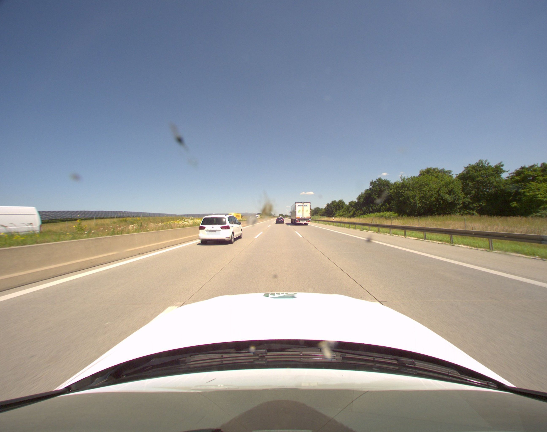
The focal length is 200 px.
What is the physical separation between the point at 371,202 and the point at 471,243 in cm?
6427

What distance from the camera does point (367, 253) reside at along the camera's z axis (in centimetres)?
808

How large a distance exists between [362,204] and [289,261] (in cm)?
8025

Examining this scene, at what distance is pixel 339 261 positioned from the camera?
6709 millimetres

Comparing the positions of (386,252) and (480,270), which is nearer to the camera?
(480,270)

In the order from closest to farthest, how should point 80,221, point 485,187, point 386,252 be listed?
1. point 386,252
2. point 80,221
3. point 485,187

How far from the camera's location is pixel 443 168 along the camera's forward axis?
4484cm

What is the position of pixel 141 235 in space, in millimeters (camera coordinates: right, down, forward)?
(-6038, 917, 9085)

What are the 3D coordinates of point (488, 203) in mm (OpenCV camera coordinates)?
(33238, -1840, 32280)

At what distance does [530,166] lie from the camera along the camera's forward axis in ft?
98.4

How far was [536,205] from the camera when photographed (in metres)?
26.9

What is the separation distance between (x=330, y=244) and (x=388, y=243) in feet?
10.3

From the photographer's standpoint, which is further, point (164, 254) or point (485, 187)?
point (485, 187)

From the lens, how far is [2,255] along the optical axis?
178 inches

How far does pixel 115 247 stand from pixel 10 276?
119 inches

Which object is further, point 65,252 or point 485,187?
point 485,187

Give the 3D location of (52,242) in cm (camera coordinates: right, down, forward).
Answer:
(-613, 75, 558)

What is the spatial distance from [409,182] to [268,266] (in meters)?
37.5

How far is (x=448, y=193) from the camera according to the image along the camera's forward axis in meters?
32.7

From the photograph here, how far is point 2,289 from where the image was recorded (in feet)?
14.5

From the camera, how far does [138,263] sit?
701 cm

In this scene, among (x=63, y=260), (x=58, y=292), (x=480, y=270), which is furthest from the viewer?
(x=63, y=260)

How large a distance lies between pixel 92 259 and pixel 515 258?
13.9 metres
